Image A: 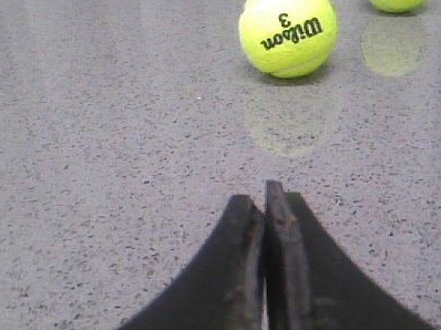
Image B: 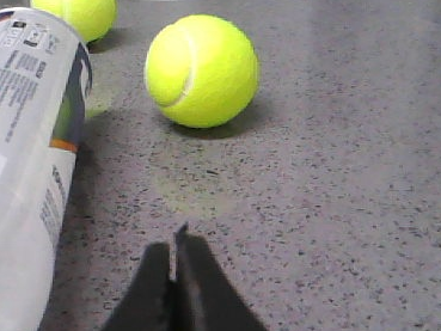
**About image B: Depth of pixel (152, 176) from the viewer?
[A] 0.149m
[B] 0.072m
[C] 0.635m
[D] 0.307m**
D

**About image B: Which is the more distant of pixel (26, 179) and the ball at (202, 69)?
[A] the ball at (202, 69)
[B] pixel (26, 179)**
A

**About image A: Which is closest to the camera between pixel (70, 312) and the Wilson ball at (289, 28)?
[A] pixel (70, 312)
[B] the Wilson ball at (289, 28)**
A

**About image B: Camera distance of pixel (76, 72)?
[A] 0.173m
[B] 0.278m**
B

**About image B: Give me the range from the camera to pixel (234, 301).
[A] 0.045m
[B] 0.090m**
B

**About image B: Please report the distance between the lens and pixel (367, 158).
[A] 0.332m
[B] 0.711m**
A

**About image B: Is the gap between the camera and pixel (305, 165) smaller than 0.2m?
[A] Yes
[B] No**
B

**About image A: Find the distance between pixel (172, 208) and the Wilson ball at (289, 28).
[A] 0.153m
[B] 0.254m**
A

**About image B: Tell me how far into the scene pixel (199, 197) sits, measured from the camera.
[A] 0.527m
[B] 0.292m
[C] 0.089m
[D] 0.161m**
B

